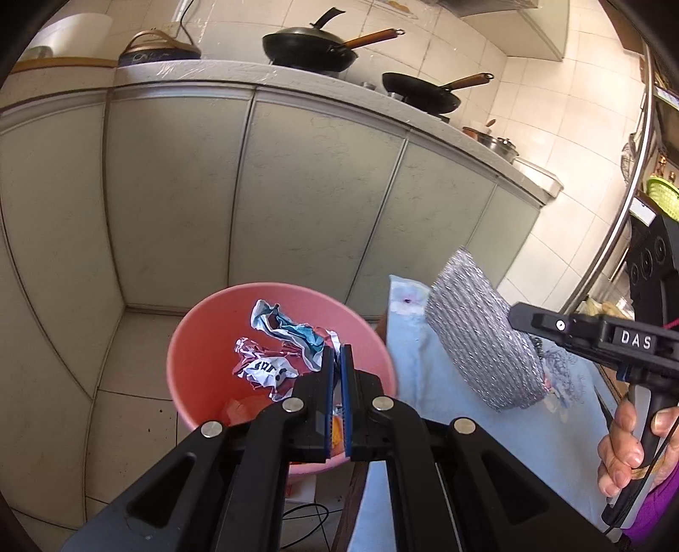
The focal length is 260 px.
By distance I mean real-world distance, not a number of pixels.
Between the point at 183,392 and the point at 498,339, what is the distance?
0.830 feet

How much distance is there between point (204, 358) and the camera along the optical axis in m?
0.26

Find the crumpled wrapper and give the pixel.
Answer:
(275,367)

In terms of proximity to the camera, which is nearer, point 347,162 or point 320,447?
point 320,447

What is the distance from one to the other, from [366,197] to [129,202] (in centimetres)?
64.9

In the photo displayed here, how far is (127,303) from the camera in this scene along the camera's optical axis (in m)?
0.67

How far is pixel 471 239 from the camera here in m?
0.88

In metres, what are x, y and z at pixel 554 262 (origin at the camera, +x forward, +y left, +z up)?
(0.828, -0.924, 0.111)

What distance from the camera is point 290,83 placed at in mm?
435

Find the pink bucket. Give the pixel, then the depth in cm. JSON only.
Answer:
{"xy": [204, 340], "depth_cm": 26.1}

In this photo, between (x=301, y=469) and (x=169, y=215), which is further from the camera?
(x=169, y=215)

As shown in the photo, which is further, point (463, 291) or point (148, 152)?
point (148, 152)

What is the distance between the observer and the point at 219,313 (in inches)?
11.11

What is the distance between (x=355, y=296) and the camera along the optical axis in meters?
0.91

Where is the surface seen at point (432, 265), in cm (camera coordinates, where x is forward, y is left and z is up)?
(91.4, -34.5, 8.5)

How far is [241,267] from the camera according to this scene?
0.72 meters

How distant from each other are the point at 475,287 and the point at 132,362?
2.784ft

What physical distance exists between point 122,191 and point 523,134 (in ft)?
5.37

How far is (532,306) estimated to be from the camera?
5.52 inches
